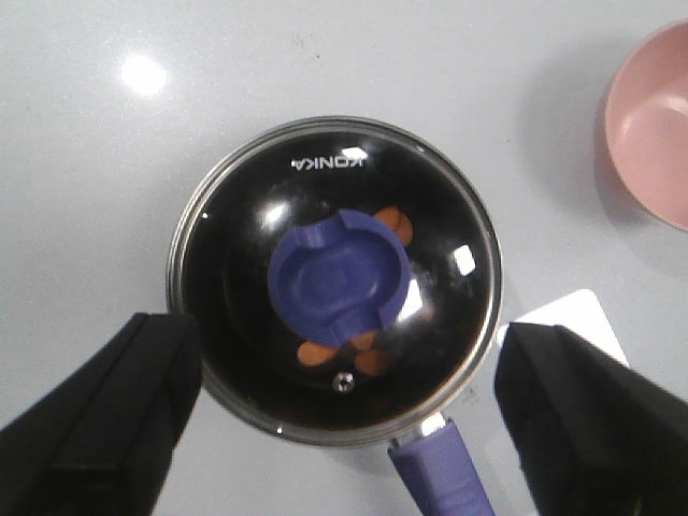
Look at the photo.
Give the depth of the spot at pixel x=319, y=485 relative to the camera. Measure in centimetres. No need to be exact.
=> Roughly 35 cm from the viewpoint.
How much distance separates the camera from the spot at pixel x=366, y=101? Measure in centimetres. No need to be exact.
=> Somewhere near 37 cm.
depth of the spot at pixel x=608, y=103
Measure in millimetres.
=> About 311 mm from the camera.
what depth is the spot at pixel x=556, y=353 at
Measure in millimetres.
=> Approximately 94 mm.
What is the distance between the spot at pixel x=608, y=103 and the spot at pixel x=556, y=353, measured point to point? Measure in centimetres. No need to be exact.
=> It comes to 27 cm.
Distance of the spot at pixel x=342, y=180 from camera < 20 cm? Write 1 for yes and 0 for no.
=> 0
